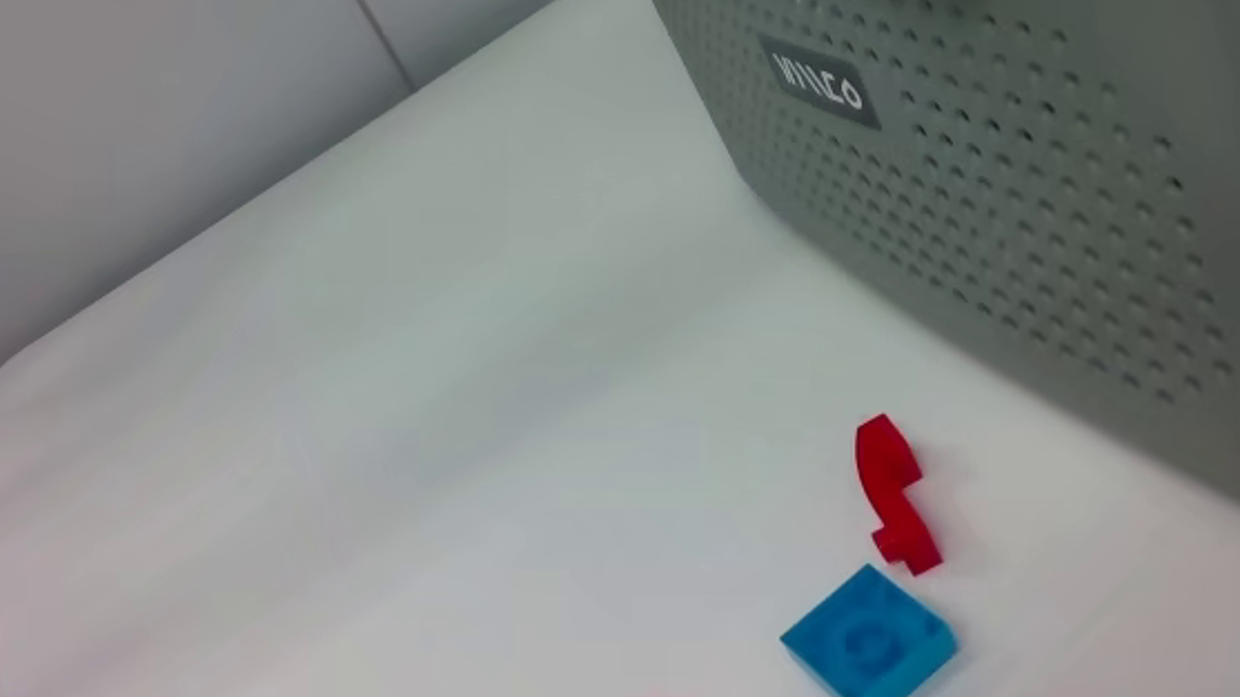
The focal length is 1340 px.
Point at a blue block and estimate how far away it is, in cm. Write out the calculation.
Position in the image: (869, 640)
Endpoints: (829, 600), (916, 687)
Size in the image = √((916 − 829)² + (687 − 600)²) = 123 px
Actual size ≈ 3.1 cm
Distance = focal length × actual size ÷ size in the image = 1340 × 3.1 ÷ 123 = 33.8 cm
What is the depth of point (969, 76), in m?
0.309
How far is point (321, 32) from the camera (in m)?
0.797
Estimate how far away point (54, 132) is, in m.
0.754
